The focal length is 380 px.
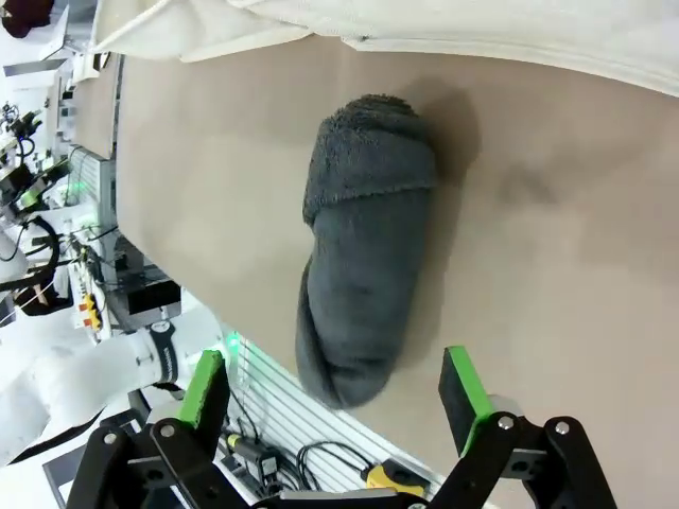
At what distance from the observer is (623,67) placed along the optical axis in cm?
14.7

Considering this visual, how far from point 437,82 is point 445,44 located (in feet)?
0.090

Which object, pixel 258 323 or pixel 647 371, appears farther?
pixel 258 323

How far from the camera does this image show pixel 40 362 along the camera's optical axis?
0.528 meters

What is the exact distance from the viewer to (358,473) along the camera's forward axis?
1.868 feet

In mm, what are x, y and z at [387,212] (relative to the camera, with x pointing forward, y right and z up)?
(205, 25, 27)

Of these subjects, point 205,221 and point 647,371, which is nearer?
point 647,371

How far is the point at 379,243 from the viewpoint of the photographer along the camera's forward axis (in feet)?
0.693

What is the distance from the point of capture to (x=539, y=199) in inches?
8.08

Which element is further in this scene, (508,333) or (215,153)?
(215,153)

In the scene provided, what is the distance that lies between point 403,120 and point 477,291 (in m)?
0.119

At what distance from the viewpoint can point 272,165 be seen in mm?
361

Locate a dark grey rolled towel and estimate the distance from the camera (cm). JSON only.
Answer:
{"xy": [363, 249], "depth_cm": 21.4}

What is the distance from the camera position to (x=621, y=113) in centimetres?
16.2

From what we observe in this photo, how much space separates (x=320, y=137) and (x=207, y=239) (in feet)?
0.985

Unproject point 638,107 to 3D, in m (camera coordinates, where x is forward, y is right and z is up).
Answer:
(0.154, 0.163, 0.085)

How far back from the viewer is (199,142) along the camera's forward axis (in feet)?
1.473

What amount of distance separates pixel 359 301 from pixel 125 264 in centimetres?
184.0
